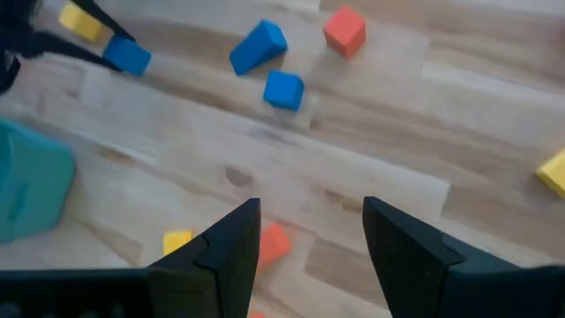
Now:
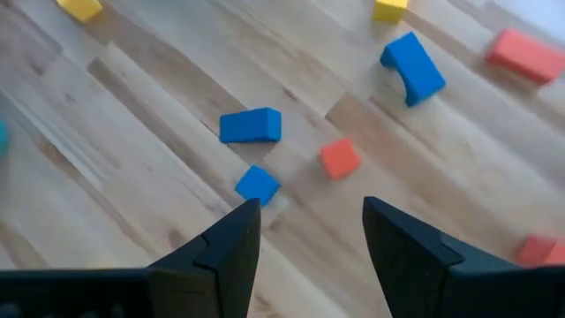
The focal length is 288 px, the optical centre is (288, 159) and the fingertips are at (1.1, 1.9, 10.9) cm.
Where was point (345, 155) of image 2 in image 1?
[348, 20]
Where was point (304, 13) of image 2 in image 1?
out of view
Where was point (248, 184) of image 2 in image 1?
[274, 88]
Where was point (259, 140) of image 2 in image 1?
[269, 56]
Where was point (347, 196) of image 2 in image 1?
[369, 66]
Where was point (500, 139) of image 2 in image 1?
out of view
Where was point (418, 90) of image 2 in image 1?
out of view
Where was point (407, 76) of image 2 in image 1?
out of view
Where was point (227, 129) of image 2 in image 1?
[238, 60]
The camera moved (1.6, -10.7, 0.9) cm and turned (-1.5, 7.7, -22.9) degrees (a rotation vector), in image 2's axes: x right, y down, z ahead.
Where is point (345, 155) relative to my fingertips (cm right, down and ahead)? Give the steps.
Same point in image 1: (348, 20)
Lens distortion: small
Without the rotation = (348, 20) rotated by (1.5, -7.7, 22.9) degrees = (359, 42)
Shift in y = 42 - 155 = -113 px
Pixels from centre = 42 - 159 = -117 px
Depth = (focal length * move down - pixels from centre * move ahead) / shift = (288 * (-10.7) - (-117) * 0.9) / (-113) = (-3081.6 - (-105.3)) / (-113) = -2976.3 / (-113) = 26.3 cm
Right of the camera = (x - centre x) * depth / focal length = (345 - 288) * 26.3 / 288 = 5.2 cm
Down from the camera = (y - centre y) * depth / focal length = (155 - 159) * 26.3 / 288 = -0.4 cm
Offset = (right, down, depth) - fingertips = (5.2, -0.4, 26.3) - (1.1, 1.9, 10.9) = (4.1, -2.3, 15.4) cm
Between the fingers? no
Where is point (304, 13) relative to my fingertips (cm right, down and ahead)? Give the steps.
Same point in image 1: out of view, so can't triangulate
Depth by eye: about 31.1 cm
Right of the camera = (x - centre x) * depth / focal length = (304 - 288) * 31.1 / 288 = 1.7 cm
Down from the camera = (y - centre y) * depth / focal length = (13 - 159) * 31.1 / 288 = -15.8 cm
Offset = (right, down, depth) - fingertips = (1.7, -15.8, 31.1) - (1.1, 1.9, 10.9) = (0.6, -17.7, 20.2) cm
Between the fingers? no
